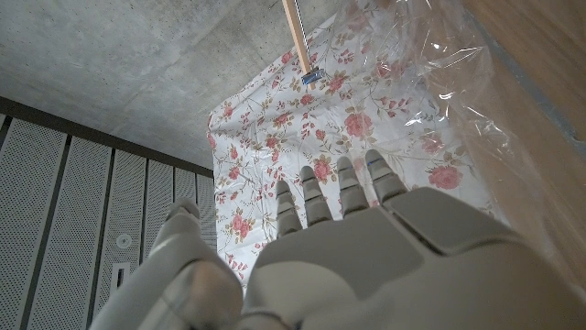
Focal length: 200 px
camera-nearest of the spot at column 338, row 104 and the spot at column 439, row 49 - the spot at column 439, row 49
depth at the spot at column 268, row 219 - 736mm
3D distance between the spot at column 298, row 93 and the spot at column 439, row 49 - 517mm
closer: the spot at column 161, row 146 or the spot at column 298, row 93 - the spot at column 298, row 93
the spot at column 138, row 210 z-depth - 1277mm
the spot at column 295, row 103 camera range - 853mm
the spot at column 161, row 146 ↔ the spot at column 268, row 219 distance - 1184mm
